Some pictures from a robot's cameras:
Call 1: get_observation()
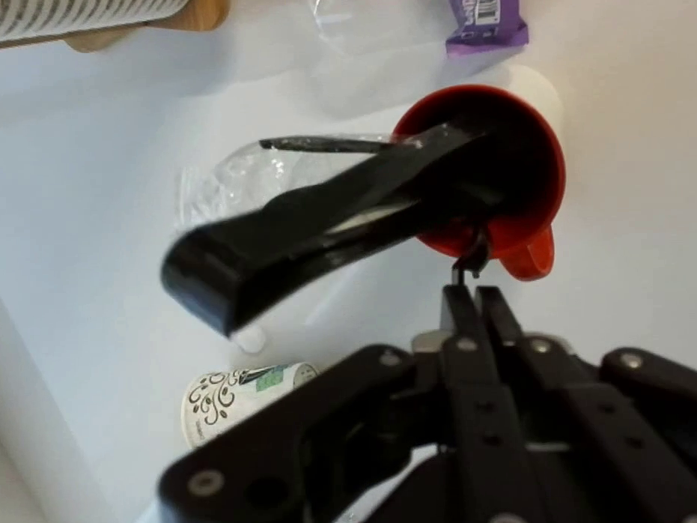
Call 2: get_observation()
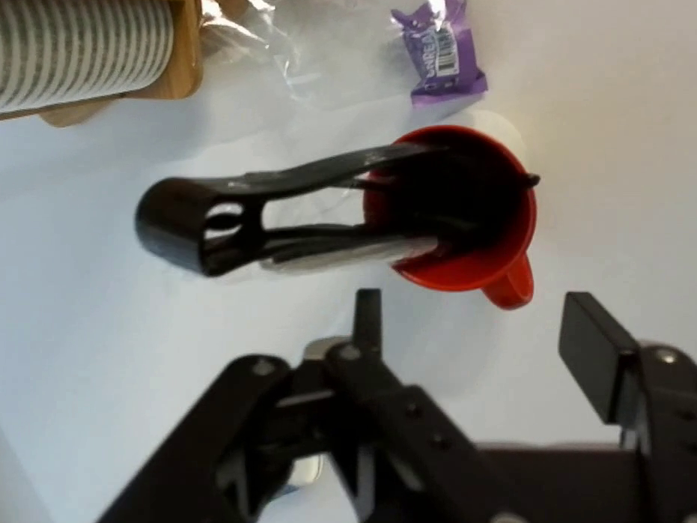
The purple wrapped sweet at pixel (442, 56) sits 33 cm from the camera.
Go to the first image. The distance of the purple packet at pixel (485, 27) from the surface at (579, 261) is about 17 cm.
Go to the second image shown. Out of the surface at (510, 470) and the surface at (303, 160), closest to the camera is the surface at (510, 470).
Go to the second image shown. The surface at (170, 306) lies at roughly 51 cm from the camera.
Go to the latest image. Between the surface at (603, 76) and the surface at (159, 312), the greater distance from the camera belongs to the surface at (159, 312).
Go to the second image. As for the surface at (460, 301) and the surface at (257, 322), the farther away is the surface at (257, 322).
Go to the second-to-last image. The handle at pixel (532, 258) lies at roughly 30 cm from the camera.
